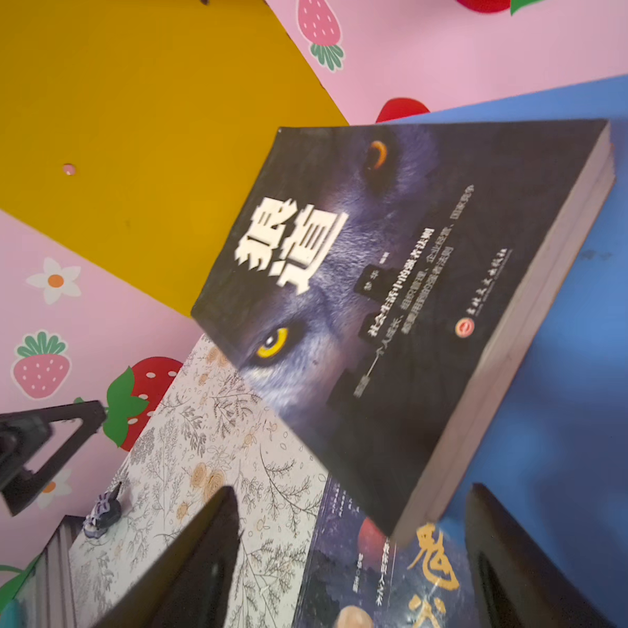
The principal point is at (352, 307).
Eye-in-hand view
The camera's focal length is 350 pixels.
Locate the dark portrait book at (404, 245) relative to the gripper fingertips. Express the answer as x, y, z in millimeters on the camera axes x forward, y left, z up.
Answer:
[53, -23, 75]
